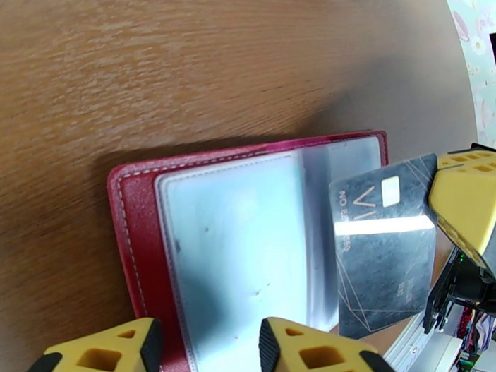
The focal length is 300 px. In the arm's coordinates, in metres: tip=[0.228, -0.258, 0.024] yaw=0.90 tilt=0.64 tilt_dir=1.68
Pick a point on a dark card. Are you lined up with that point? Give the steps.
Dark card: at (383, 246)
Spot straight below the gripper: (208, 314)
Error right in the image ≈ 0.068 m
Error up in the image ≈ 0.020 m
Image right, in the arm's axes = (cos(yaw), sin(yaw)) = (cos(0.90), sin(0.90)) = (0.622, 0.783)
Image up, in the arm's axes = (-sin(yaw), cos(yaw)) = (-0.783, 0.622)
Move = error right × image right + error up × image up = 0.068 × (0.622, 0.783) + 0.020 × (-0.783, 0.622) = (0.027, 0.066) m
Target = tip + move = (0.228, -0.258) + (0.027, 0.066) = (0.255, -0.192) m
Distance to move = √(0.027² + 0.066²) = 0.071 m
Lined up (within 0.02 m)? 0.071 ≥ 0.02, so no
